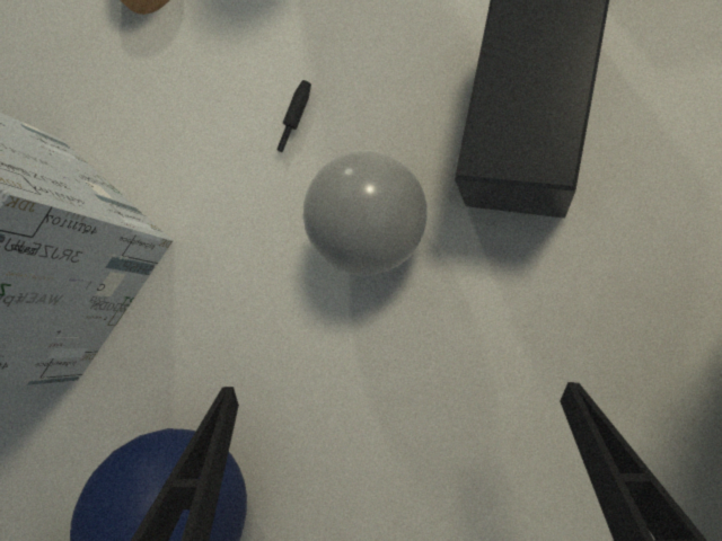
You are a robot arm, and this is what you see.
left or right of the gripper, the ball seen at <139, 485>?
left

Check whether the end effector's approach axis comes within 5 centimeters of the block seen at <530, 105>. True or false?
false

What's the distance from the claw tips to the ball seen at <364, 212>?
6.8 centimeters

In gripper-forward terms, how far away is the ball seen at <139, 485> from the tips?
0.7 centimeters

